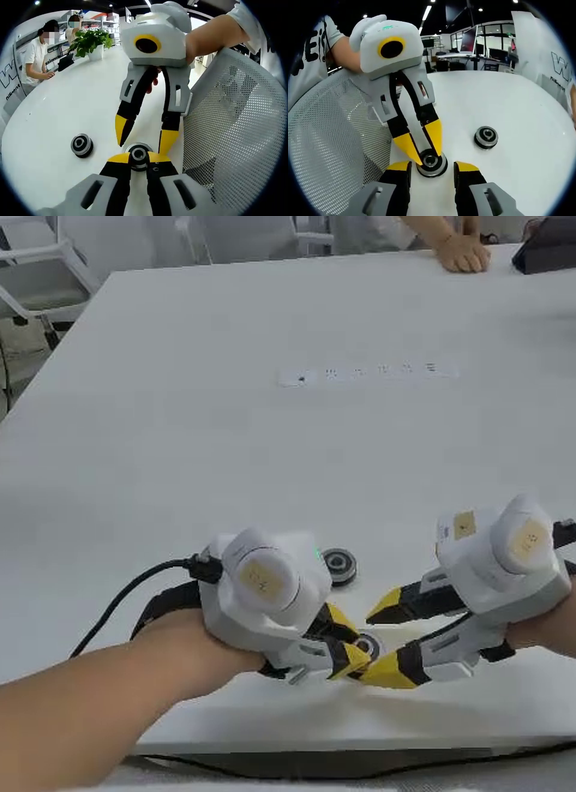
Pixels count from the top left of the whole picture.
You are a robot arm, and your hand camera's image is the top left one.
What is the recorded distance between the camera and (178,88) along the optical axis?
115 millimetres

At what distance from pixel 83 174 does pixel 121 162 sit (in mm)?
93

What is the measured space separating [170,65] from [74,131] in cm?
22.1

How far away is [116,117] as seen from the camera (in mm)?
139

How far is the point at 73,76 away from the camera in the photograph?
42.4 centimetres

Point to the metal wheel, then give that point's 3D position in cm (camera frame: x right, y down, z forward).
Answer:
(138, 152), at (-0.7, 6.1, 12.8)

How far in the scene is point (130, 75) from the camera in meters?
0.136

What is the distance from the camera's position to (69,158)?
4.76 inches

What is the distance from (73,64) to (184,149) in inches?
44.24

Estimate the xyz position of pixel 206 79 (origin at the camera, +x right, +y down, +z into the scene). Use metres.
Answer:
(0.149, -0.073, 0.178)

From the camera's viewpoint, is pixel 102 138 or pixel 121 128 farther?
pixel 102 138

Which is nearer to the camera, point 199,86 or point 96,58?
point 199,86

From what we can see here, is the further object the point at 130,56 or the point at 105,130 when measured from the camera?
the point at 105,130

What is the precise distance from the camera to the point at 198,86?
0.199m

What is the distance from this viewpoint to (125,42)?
0.083 metres

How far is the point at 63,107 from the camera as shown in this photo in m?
0.227

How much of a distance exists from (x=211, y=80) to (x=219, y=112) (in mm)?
78

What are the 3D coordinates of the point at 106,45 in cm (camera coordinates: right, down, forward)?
(-29.2, -51.5, 59.4)
